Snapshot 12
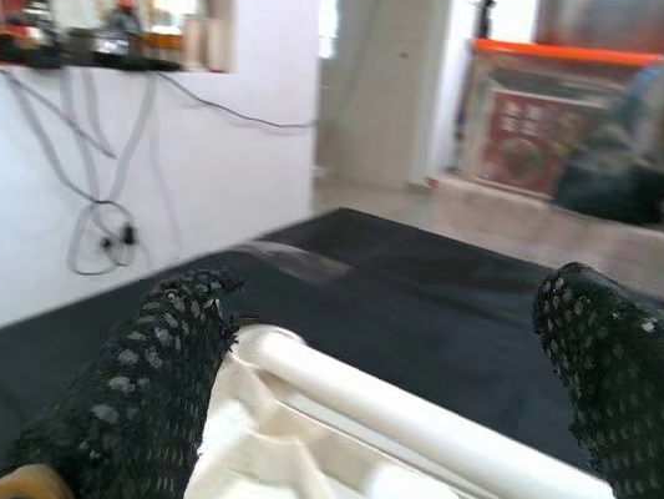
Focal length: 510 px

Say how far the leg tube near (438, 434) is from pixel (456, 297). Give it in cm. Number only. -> 28.2
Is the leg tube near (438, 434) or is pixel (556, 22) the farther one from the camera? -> pixel (556, 22)
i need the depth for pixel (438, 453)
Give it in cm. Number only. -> 24.9
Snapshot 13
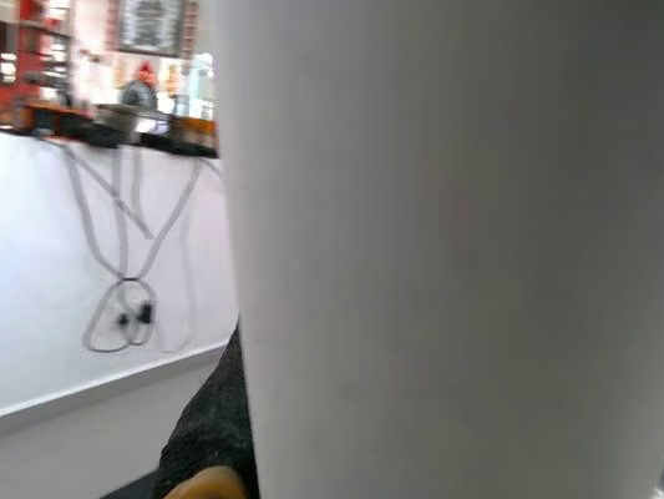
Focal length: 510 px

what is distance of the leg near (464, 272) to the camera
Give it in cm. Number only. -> 4.9
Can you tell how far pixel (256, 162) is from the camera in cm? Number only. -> 5.5
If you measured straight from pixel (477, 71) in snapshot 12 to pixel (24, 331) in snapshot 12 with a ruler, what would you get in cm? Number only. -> 90.6
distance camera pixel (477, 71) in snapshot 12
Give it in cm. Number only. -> 100.5
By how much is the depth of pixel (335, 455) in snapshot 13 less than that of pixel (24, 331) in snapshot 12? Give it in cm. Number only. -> 34.9
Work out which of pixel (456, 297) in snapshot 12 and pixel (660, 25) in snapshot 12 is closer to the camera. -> pixel (456, 297) in snapshot 12
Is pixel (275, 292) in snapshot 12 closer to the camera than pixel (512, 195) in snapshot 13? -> no
